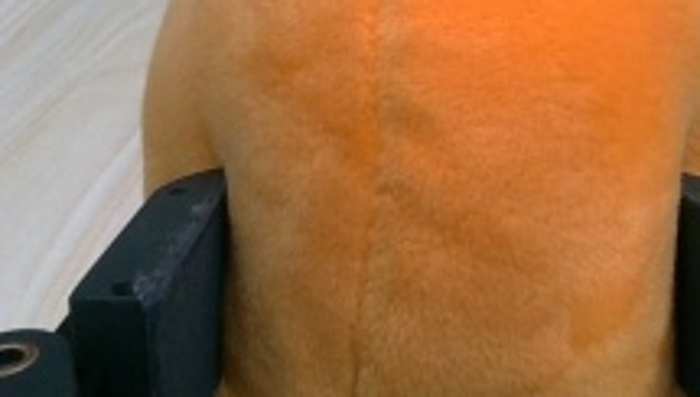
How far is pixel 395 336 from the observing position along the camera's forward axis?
2.81 inches

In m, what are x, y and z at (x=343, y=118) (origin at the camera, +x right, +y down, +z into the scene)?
(-0.001, -0.008, 0.073)

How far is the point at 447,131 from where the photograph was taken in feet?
0.23

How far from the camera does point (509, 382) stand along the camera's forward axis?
0.07 metres

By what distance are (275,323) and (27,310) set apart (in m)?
0.12

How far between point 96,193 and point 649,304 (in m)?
0.15

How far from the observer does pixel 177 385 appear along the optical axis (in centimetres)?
7.1

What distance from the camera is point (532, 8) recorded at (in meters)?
0.07

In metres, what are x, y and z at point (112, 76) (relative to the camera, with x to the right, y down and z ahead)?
(-0.075, -0.039, 0.224)

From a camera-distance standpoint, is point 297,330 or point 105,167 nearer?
point 297,330

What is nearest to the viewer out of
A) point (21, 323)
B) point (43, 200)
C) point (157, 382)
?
point (157, 382)

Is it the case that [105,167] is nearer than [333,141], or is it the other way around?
[333,141]

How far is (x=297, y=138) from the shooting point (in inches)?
3.00

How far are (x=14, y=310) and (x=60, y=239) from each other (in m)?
0.02

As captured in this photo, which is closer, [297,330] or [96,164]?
[297,330]

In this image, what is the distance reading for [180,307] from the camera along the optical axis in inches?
2.81

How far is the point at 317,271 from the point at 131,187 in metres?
0.13

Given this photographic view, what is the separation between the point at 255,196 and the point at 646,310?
0.147 ft

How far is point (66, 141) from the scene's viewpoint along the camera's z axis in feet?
0.67

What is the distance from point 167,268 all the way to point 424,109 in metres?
0.03

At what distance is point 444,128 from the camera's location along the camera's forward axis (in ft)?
0.23

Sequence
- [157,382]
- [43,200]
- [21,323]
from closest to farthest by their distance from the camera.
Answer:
[157,382]
[21,323]
[43,200]

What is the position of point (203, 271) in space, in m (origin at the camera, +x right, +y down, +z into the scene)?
(-0.016, 0.008, 0.078)
